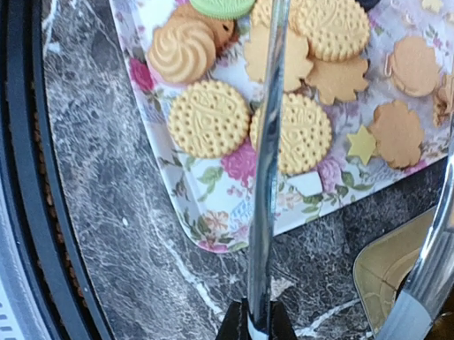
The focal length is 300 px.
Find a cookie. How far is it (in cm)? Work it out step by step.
Position in the image: (208, 115)
Edge pixels: (169, 119), (249, 119)
Size in pixels = 249 − 169 = 80 px
Real size ≈ 4.7 cm
Depth = focal length × real size / size in pixels = 300 × 4.7 / 80 = 17.6 cm
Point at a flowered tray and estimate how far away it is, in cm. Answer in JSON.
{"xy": [208, 191], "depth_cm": 18.1}
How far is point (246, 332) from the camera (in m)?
0.08
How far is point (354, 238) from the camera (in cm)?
18.5
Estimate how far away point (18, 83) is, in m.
0.18
